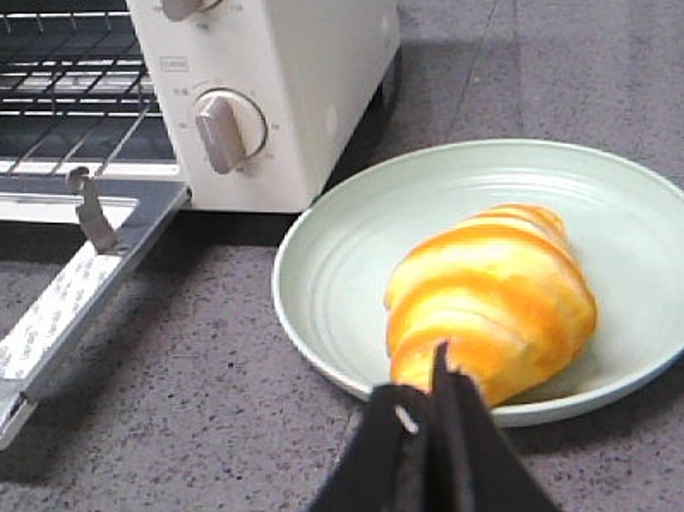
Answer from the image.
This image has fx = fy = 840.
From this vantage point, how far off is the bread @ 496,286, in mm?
approximately 302mm
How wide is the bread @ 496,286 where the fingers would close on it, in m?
approximately 0.077m
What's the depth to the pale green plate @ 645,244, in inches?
approximately 15.6in
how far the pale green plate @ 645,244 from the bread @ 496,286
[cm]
approximately 12.5cm
